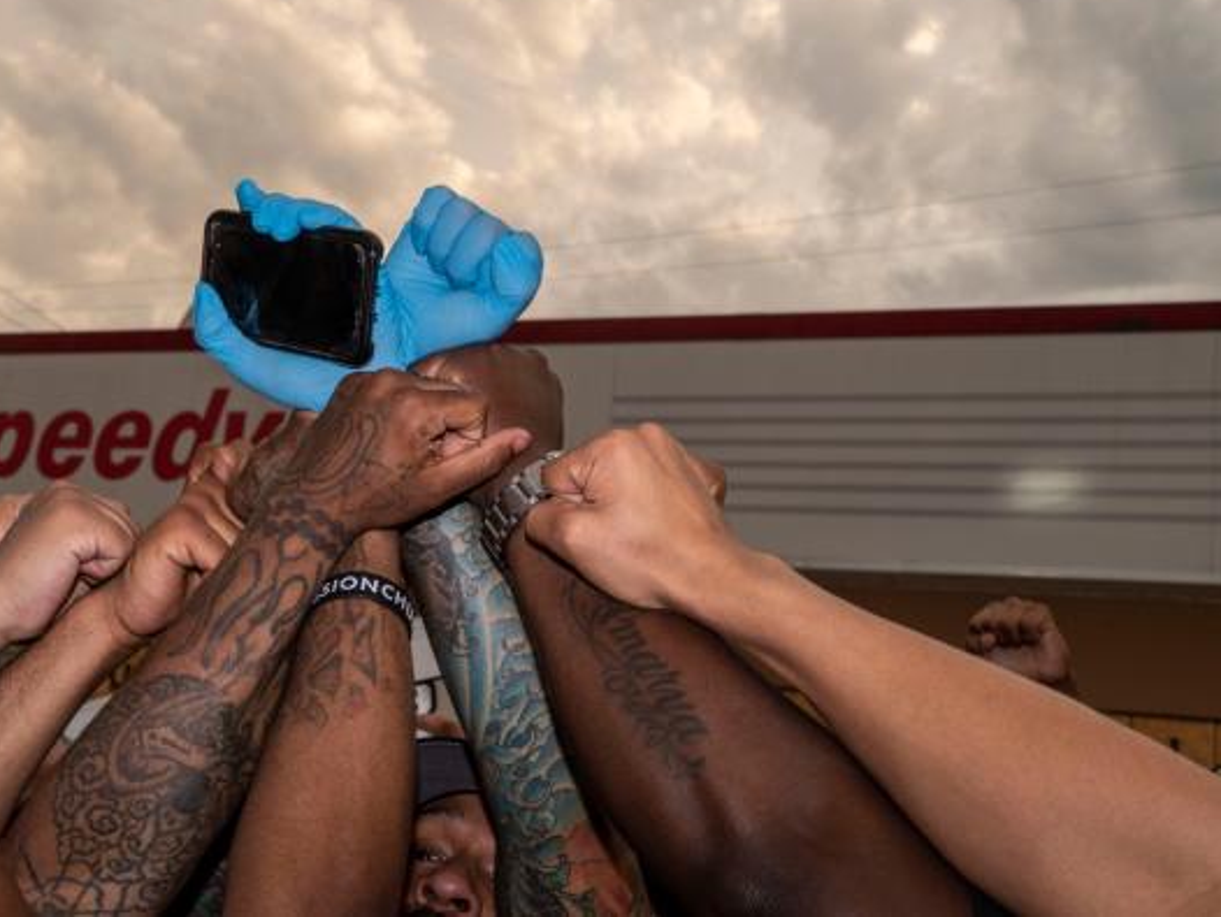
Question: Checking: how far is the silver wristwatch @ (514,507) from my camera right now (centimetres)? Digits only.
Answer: 110

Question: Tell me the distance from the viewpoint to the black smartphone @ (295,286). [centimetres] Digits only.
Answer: 122

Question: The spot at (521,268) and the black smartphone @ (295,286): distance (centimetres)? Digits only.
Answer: 13

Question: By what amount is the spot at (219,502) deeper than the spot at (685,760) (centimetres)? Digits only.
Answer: 23

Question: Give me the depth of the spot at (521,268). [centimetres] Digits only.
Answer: 121

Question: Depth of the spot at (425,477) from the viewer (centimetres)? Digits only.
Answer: 108

